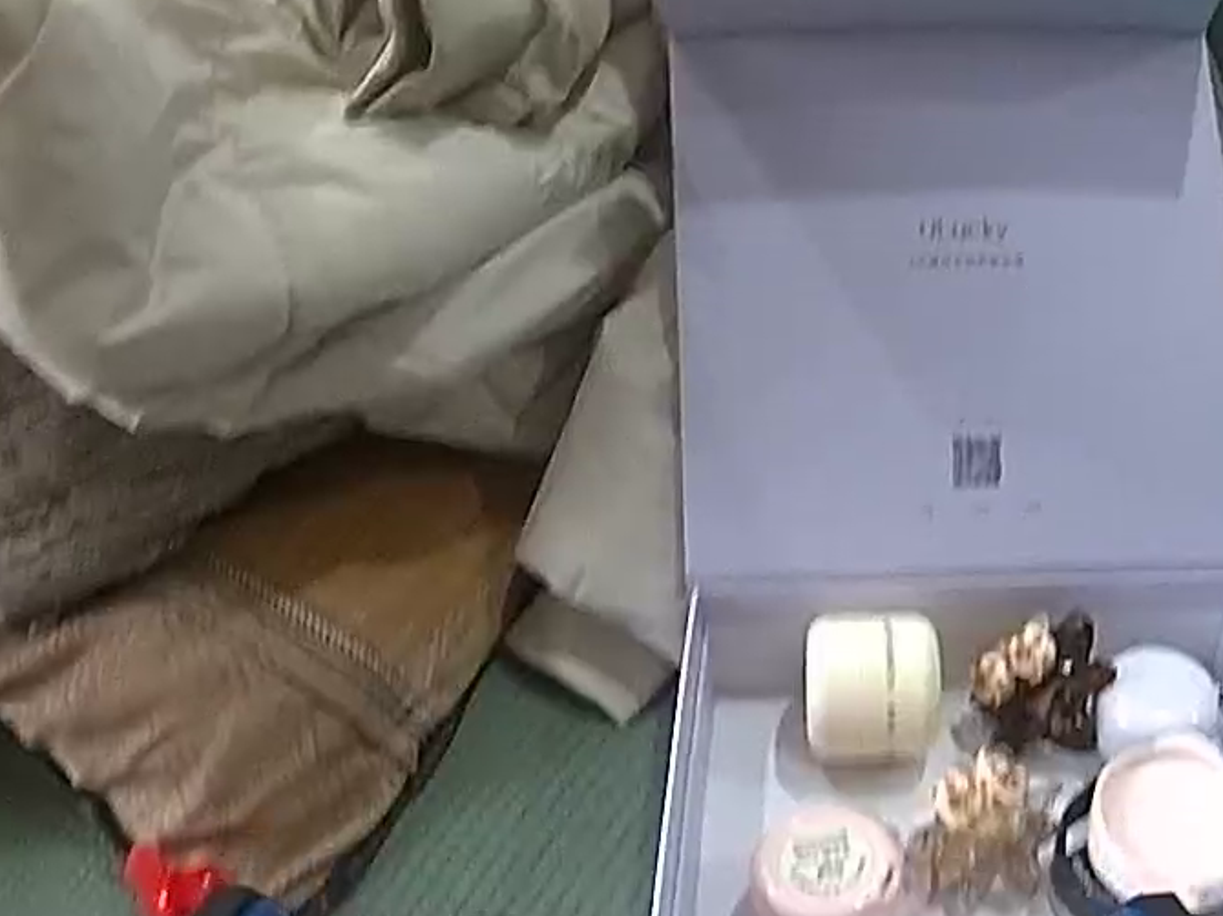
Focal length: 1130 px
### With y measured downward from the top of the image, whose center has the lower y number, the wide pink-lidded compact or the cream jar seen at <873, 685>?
the cream jar

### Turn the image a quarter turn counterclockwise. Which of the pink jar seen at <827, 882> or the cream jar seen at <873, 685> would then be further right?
the pink jar

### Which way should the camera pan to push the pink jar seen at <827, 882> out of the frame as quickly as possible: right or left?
left

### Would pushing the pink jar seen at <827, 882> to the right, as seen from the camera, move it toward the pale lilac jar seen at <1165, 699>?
yes

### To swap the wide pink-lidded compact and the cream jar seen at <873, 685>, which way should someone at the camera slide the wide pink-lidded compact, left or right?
left

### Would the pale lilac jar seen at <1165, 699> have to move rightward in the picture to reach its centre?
no

